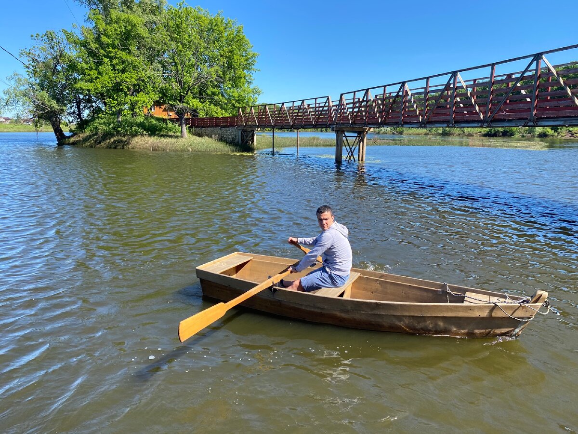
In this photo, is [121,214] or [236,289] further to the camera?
[121,214]

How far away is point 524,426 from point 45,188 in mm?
19758

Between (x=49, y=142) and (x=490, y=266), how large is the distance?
6372 centimetres

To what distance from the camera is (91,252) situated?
9.21 metres

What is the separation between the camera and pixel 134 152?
3753 cm

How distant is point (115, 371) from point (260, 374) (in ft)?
6.55

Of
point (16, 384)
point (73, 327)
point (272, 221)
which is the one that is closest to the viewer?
point (16, 384)

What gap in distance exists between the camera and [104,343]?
5504 millimetres

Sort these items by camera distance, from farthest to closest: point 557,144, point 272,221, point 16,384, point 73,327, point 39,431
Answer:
point 557,144
point 272,221
point 73,327
point 16,384
point 39,431

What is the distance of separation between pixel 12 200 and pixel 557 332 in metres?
18.1

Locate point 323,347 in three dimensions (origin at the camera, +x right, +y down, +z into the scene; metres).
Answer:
(0.54, 2.03, 5.51)

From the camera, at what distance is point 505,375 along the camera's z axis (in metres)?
4.85

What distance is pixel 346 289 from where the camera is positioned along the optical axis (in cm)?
643

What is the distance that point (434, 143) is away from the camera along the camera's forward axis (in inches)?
2539

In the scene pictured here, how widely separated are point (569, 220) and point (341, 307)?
12.0 meters

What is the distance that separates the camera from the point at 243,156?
36.6m

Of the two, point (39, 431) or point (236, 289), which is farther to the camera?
point (236, 289)

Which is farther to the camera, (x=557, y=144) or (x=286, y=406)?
(x=557, y=144)

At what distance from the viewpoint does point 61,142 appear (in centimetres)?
4566

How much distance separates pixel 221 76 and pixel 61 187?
31369 mm

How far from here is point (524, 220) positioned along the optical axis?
1300cm

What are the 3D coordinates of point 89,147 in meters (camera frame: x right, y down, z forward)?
(-23.52, -8.16, 41.81)

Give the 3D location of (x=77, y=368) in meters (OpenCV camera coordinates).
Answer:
(-2.95, 2.10, 4.93)
